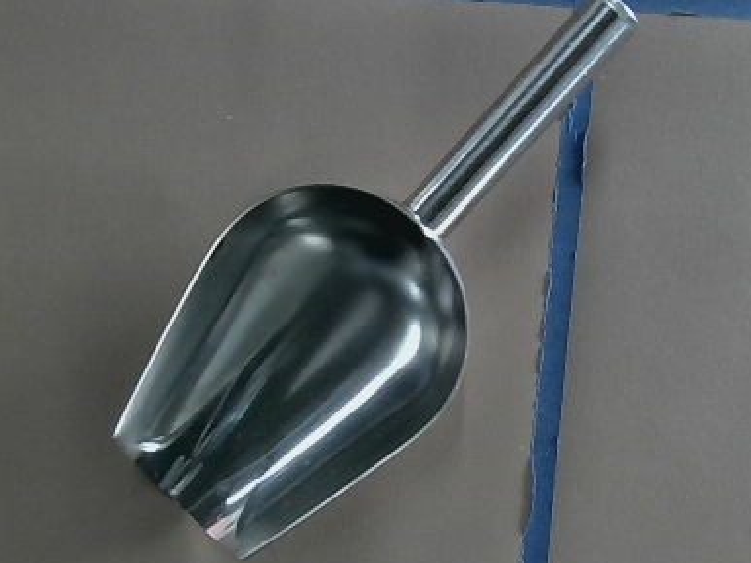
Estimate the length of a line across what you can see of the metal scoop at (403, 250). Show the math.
Actual size ≈ 24.2 cm
Opposite edges: (164, 490), (634, 20)
Apparent size = √((634 - 164)² + (490 - 20)²) = 665 px
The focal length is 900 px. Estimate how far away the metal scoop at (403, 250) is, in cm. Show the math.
Distance from the camera = focal length × actual size / apparent size = 900 × 24.2 / 665 = 32.8 cm
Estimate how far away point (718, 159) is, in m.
0.354
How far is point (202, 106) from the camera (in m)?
0.364
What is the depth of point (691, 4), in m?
0.353
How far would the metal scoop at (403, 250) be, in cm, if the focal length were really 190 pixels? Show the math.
Distance from the camera = focal length × actual size / apparent size = 190 × 24.2 / 665 = 6.9 cm
